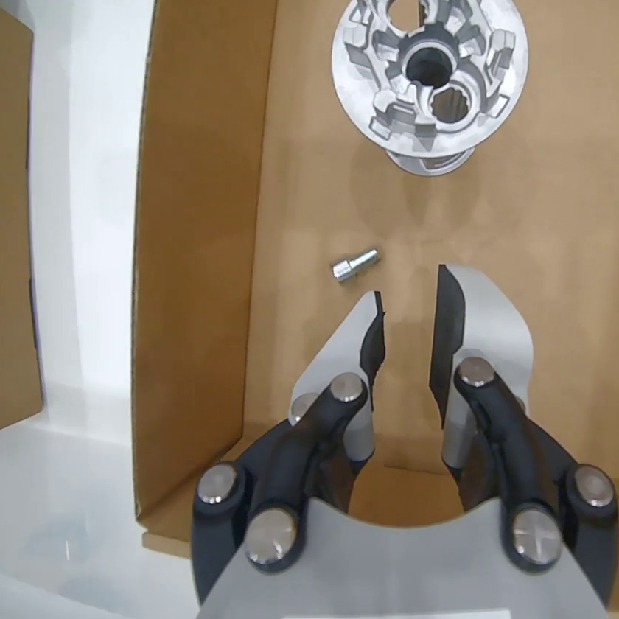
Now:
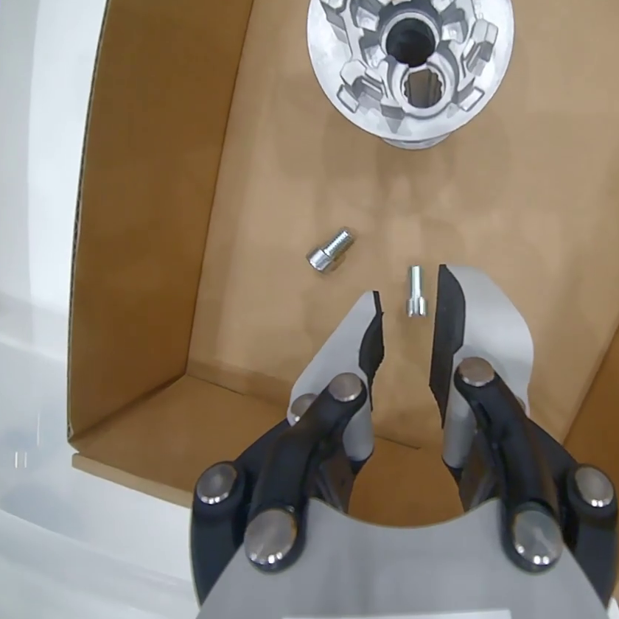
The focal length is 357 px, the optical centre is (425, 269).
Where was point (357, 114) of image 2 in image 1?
[391, 140]
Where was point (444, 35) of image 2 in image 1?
[462, 53]
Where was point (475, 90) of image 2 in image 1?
[501, 97]
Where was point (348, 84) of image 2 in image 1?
[381, 112]
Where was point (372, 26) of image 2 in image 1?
[394, 58]
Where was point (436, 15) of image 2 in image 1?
[450, 39]
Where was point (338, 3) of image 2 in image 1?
[361, 41]
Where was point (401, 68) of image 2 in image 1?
[427, 90]
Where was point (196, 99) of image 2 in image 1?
[230, 162]
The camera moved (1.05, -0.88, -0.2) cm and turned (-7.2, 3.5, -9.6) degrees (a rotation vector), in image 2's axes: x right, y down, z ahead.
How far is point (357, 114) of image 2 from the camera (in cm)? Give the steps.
Match in image 1: (391, 140)
Lens distortion: small
Corrected for the turn = (391, 140) rotated by (7.2, -3.5, 9.6) degrees = (394, 80)
Shift in x = 394 - 357 = 37 px
Pixels from centre = 394 - 425 = -31 px
Depth = (focal length · move right - pixels from centre · move ahead) / shift = (357 · 1.05 - (-31) · (-0.2)) / 37 = (374.85 - 6.2) / 37 = 368.65 / 37 = 10.0 cm
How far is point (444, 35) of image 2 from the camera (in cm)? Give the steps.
Match in image 1: (462, 53)
Lens distortion: too large to triangulate
Depth by eye ≈ 10.1 cm
